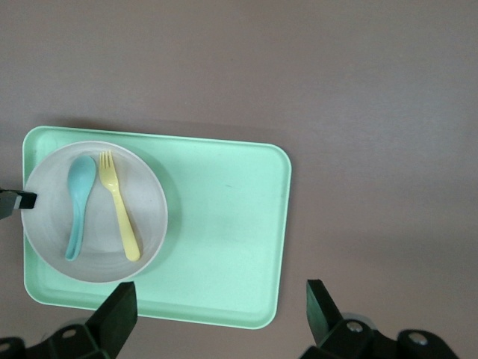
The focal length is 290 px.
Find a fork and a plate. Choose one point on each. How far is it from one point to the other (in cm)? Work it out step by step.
Fork: pixel (107, 171), depth ~ 38.8 cm
Plate: pixel (101, 262), depth ~ 41.5 cm
Difference in the image plane ~ 13.2 cm
Depth difference = 41.5 - 38.8 = 2.7 cm
Total distance = sqrt(difference in the image plane**2 + depth difference**2) = sqrt(13.2**2 + 2.7**2) = 13.5 cm
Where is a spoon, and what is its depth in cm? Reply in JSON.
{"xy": [82, 173], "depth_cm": 38.4}
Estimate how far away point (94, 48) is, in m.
0.388
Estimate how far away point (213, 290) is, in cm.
41.8
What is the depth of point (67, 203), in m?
0.406
